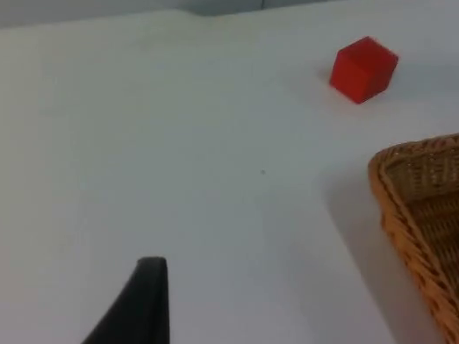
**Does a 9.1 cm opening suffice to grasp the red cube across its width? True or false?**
true

